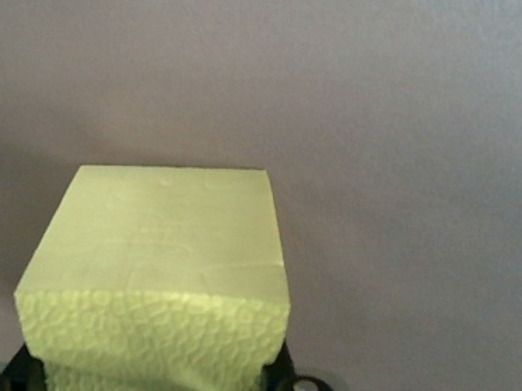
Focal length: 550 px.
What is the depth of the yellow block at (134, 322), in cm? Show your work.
Physical span ≈ 5.8 cm
Edges: (19, 320), (286, 326)
Apparent span = √((286 - 19)² + (326 - 320)²) = 267 px
Distance = focal length × physical span / apparent span = 550 × 5.8 / 267 = 11.9 cm
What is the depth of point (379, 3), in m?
0.150
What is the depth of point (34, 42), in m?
0.159
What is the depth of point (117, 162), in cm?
17.3
